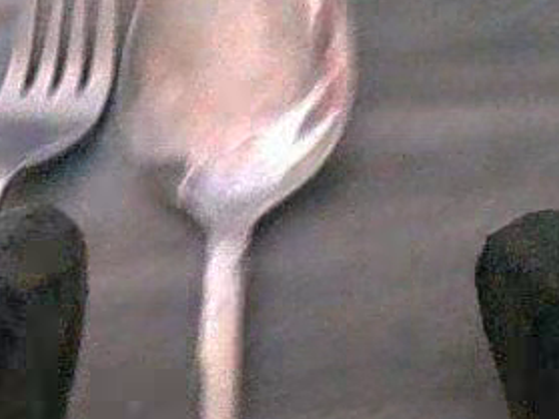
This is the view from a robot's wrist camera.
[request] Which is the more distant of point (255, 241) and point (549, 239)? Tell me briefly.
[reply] Point (255, 241).
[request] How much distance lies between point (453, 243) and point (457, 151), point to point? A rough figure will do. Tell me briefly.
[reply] About 18 mm.
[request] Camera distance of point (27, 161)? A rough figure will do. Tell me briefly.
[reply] 131 mm or so.
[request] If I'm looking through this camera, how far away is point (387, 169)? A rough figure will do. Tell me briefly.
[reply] Approximately 125 mm.
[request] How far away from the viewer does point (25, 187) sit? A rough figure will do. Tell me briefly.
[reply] 129 mm, roughly.
